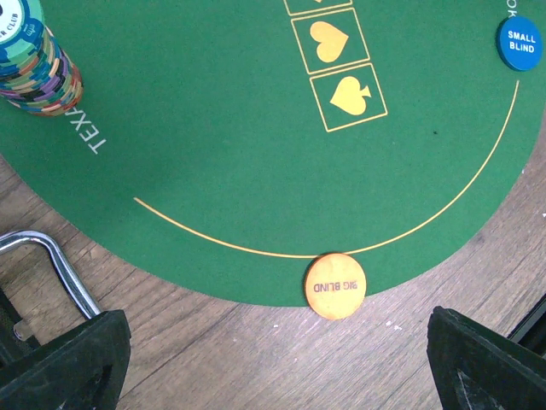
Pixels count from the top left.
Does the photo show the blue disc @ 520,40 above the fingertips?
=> Yes.
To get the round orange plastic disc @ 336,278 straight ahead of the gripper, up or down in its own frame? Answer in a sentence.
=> For pointing at the round orange plastic disc @ 336,278, the required vertical shift in the gripper's own frame is down.
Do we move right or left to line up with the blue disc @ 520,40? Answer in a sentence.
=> Compared with the jaws, the blue disc @ 520,40 is off to the right.
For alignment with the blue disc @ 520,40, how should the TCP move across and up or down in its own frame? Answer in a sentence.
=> To line the gripper up with the blue disc @ 520,40 in its own frame, it should move 220 mm right and 83 mm up.
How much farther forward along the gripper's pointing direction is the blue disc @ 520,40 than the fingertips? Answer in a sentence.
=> Along the tool axis, the blue disc @ 520,40 sits beyond the tool tip by 263 mm.
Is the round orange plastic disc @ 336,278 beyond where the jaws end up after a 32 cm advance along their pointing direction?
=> no
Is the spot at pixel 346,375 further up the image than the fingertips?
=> No.
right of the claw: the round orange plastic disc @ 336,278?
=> yes
